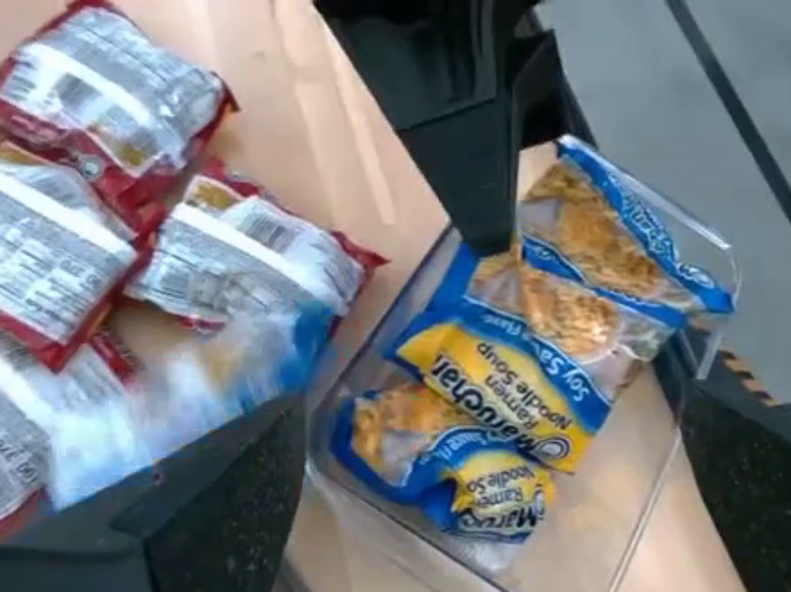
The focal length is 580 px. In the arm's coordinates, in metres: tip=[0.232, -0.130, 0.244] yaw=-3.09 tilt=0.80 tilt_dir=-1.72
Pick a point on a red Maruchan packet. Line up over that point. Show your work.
Red Maruchan packet: at (90, 95)
Going straight down, the gripper lands at: (368, 527)
Error right in the image ≈ -0.184 m
Error up in the image ≈ 0.238 m
Image right, in the arm's axes = (cos(yaw), sin(yaw)) = (cos(-3.09), sin(-3.09)) = (-0.999, -0.052)
Image up, in the arm's axes = (-sin(yaw), cos(yaw)) = (0.052, -0.999)
Move = error right · image right + error up · image up = -0.184 · (-0.999, -0.052) + 0.238 · (0.052, -0.999) = (0.196, -0.228) m
New position = tip + move = (0.232, -0.130) + (0.196, -0.228) = (0.428, -0.358) m
Length of the move = √(0.196² + (-0.228)²) = 0.301 m
Already lined up (within 0.02 m)? 0.301 ≥ 0.02, so no
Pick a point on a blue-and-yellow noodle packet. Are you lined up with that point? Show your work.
Blue-and-yellow noodle packet: at (412, 446)
Going straight down, the gripper lands at: (368, 527)
Error right in the image ≈ 0.014 m
Error up in the image ≈ 0.033 m
Image right, in the arm's axes = (cos(yaw), sin(yaw)) = (cos(-3.09), sin(-3.09)) = (-0.999, -0.052)
Image up, in the arm's axes = (-sin(yaw), cos(yaw)) = (0.052, -0.999)
Move = error right · image right + error up · image up = 0.014 · (-0.999, -0.052) + 0.033 · (0.052, -0.999) = (-0.012, -0.034) m
New position = tip + move = (0.232, -0.130) + (-0.012, -0.034) = (0.220, -0.164) m
Length of the move = √((-0.012)² + (-0.034)²) = 0.036 m
Lined up (within 0.02 m)? 0.036 ≥ 0.02, so no
